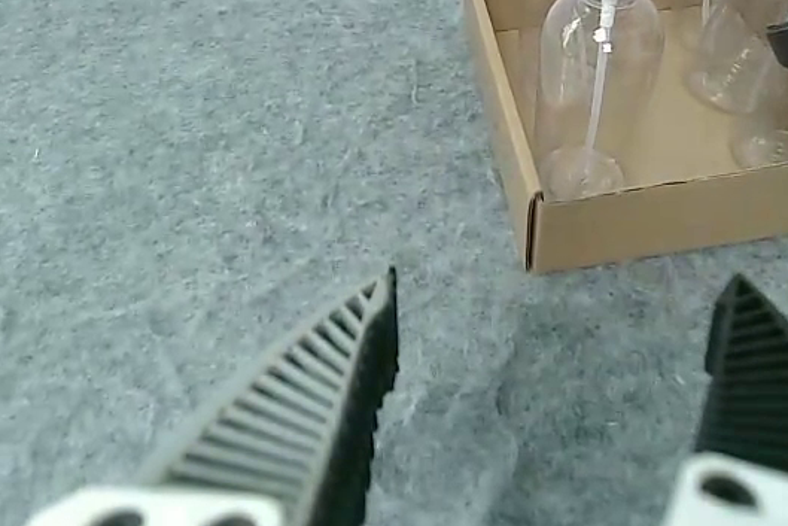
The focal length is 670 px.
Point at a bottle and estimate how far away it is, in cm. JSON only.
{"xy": [602, 35], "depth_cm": 22.5}
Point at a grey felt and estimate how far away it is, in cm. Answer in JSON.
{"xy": [239, 128], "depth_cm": 30.8}
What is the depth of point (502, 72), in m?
0.256
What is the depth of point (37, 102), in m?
0.332
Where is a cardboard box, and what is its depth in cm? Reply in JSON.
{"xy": [688, 198], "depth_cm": 23.0}
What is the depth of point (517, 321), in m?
0.238
